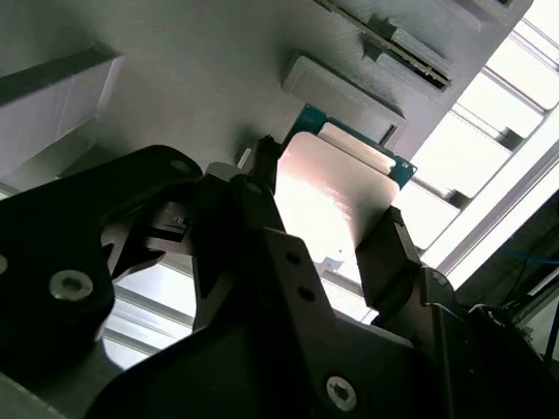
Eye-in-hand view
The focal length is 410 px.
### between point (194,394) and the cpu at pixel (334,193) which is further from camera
The cpu at pixel (334,193).

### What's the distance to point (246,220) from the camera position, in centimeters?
10.1 cm.

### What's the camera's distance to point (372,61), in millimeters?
183 mm.

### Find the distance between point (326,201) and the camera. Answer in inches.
6.1 in.

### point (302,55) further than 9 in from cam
No.

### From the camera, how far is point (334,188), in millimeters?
152 mm.

